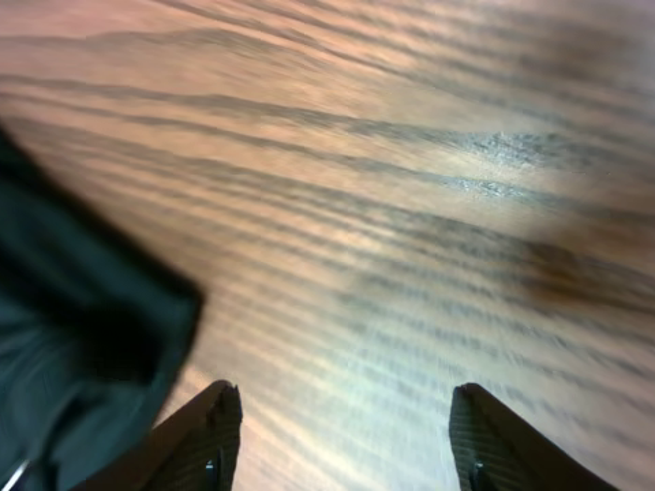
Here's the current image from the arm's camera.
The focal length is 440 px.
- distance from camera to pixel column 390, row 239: 125 mm
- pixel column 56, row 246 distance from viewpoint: 177 mm
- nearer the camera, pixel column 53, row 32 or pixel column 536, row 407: Pixel column 536, row 407
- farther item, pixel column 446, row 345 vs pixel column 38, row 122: Pixel column 38, row 122
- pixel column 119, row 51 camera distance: 156 mm
